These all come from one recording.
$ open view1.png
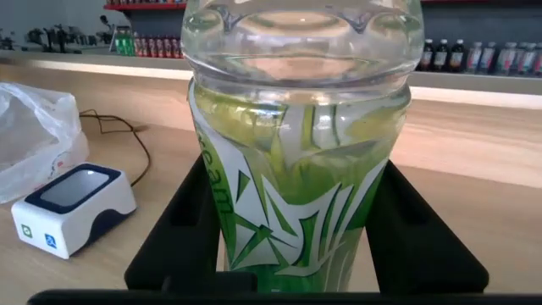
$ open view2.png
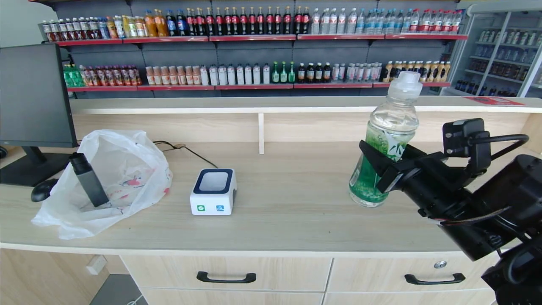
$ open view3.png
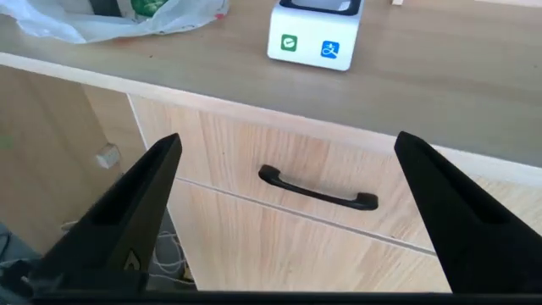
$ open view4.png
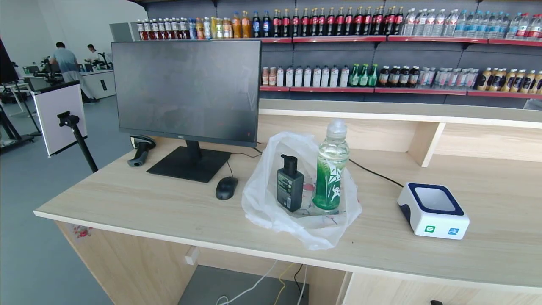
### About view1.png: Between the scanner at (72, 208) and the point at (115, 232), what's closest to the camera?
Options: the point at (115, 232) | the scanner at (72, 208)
the scanner at (72, 208)

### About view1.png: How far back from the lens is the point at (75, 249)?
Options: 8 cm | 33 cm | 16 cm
33 cm

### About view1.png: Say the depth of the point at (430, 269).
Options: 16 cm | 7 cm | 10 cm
7 cm

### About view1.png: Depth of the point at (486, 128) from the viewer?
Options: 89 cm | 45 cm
45 cm

